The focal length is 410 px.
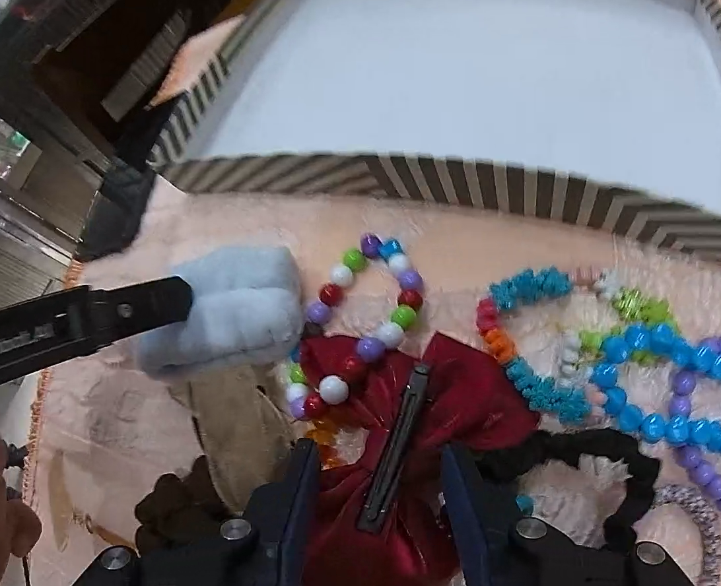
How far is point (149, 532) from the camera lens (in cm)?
13.5

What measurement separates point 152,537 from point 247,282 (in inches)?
4.58

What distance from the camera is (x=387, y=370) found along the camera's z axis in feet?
0.437

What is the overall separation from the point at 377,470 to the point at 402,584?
0.036 metres

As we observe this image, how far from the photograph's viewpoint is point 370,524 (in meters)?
0.099

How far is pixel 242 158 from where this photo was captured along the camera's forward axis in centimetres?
18.0

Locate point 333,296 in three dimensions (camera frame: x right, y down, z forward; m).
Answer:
(-0.011, 0.001, 0.167)

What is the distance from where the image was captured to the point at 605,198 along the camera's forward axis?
0.400 ft

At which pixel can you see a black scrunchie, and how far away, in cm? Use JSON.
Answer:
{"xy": [612, 461], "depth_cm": 11.0}

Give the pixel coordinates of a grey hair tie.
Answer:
(705, 532)

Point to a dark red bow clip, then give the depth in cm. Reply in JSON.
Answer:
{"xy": [434, 408], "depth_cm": 12.3}

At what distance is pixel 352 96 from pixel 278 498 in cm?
21.4

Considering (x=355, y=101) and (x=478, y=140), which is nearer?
(x=478, y=140)

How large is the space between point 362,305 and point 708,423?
14.0 centimetres

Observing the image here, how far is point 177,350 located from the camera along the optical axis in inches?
6.01

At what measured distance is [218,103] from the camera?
255 mm

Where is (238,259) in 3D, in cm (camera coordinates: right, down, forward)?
(-4.9, -1.4, 15.9)

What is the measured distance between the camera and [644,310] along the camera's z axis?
0.121 meters

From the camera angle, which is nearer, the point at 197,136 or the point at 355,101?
the point at 355,101

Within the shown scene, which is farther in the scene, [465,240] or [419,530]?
[465,240]
